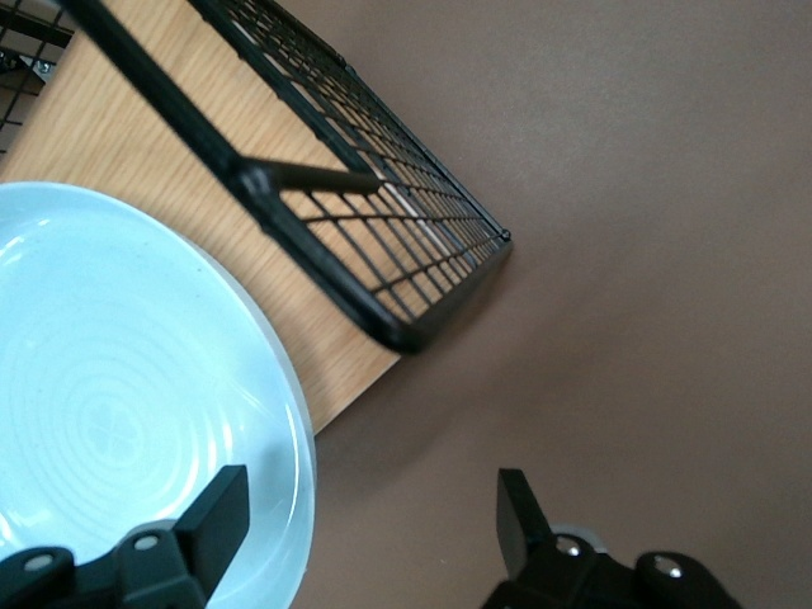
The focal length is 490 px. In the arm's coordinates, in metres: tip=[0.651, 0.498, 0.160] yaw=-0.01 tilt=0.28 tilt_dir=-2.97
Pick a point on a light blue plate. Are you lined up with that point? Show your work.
Light blue plate: pixel (147, 377)
Where the gripper would land: (459, 357)
Error right in the image ≈ -0.086 m
Error up in the image ≈ 0.031 m, ignoring height (the point only appears below the landing spot because of the viewpoint)
Image right, in the arm's axes = (cos(yaw), sin(yaw)) = (cos(-0.01), sin(-0.01)) = (1.000, -0.010)
Image up, in the arm's axes = (-sin(yaw), cos(yaw)) = (0.010, 1.000)
Move = error right * image right + error up * image up = -0.086 * (1.000, -0.010) + 0.031 * (0.010, 1.000) = (-0.086, 0.032) m
New position = tip + move = (0.651, 0.498) + (-0.086, 0.032) = (0.565, 0.530) m
Length of the move = sqrt((-0.086)^2 + 0.032^2) = 0.092 m
Lined up (within 0.02 m)? 0.092 >= 0.02, so no
